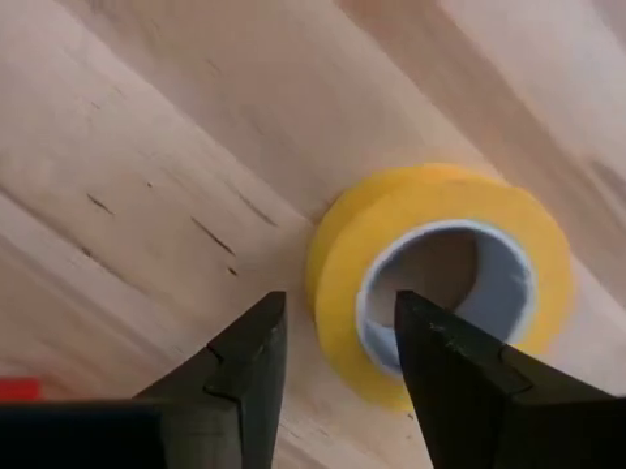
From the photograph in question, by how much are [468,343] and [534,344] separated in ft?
0.136

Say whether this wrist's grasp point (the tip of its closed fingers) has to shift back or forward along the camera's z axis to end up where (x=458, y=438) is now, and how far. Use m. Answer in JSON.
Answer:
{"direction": "back", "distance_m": 0.036}

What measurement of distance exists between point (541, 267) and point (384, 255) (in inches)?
1.48

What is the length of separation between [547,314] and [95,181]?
11.8 centimetres

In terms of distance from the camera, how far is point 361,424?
137 millimetres

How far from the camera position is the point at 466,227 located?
95 mm

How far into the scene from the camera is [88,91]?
0.332 ft

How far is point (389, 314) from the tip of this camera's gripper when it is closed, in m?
0.023

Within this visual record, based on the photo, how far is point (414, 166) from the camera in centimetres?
11.5

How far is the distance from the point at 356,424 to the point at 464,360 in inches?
3.12

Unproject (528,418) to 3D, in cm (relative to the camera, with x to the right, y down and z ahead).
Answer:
(2.7, 2.4, 5.4)

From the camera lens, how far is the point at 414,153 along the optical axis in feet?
0.373

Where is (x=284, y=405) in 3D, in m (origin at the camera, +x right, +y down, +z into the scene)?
(-0.009, 0.054, 0.132)

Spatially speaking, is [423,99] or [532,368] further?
[423,99]

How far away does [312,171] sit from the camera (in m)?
0.112

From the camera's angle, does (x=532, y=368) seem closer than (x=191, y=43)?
Yes

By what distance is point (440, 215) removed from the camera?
9.3cm

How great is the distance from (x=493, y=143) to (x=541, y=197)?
2.2 centimetres

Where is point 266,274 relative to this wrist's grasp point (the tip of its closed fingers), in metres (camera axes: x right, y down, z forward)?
(-0.022, -0.007, 0.010)

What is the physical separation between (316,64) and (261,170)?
1.17 inches

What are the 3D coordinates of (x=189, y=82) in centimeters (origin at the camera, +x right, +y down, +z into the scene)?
(-3.0, -3.7, 10.3)

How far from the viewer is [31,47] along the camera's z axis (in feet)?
0.320

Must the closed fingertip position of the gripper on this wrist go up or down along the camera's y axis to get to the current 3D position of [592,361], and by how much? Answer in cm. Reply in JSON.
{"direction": "down", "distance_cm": 2.3}

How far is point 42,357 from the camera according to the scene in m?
0.119
